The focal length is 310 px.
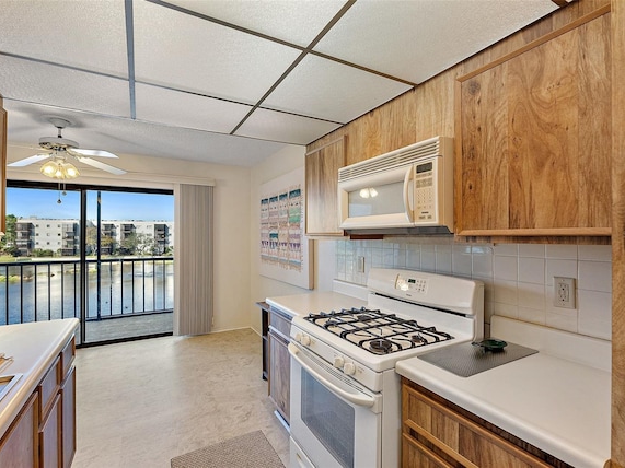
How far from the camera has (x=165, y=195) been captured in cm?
458

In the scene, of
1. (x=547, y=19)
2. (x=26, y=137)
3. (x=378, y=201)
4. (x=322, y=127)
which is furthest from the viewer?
(x=26, y=137)

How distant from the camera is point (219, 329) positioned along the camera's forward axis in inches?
178

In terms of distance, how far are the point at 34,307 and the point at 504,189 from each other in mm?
5269

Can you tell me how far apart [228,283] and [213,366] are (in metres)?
1.47

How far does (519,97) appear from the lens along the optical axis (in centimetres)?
113

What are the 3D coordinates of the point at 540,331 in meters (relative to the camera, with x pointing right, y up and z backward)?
(0.97, -0.42, -1.34)

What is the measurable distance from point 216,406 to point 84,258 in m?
2.84

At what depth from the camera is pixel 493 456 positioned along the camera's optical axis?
3.08ft

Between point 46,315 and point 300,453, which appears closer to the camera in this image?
point 300,453

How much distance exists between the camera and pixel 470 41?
1.23 meters

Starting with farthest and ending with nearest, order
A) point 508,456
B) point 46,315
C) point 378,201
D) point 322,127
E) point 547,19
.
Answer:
point 46,315, point 322,127, point 378,201, point 547,19, point 508,456

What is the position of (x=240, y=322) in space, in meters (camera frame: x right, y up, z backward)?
(-1.08, -1.32, -4.69)

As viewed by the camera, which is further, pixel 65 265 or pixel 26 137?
pixel 65 265

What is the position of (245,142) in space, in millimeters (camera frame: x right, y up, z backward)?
(-732, 1001, -3426)

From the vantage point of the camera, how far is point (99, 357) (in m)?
3.61

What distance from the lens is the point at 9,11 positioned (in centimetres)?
106

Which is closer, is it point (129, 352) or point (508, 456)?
point (508, 456)

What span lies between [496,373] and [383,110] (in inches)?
56.0

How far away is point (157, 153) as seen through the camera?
12.8ft

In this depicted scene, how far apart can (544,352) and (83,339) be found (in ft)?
15.7

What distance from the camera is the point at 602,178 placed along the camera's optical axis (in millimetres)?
923

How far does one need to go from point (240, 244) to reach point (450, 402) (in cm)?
397
